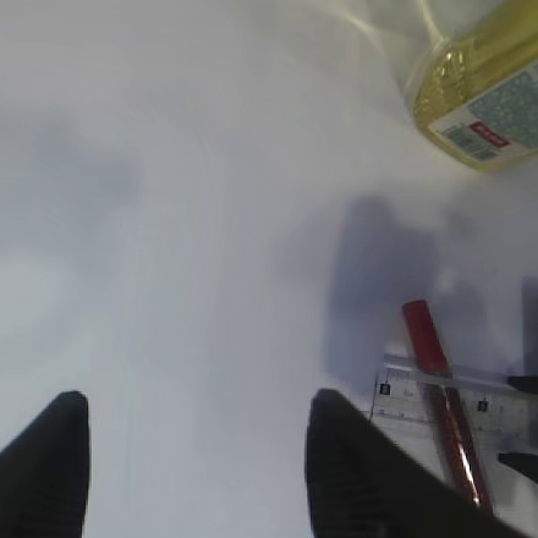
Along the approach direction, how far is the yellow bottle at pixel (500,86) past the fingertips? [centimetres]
15.4
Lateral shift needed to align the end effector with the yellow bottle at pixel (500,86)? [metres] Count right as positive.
0.122
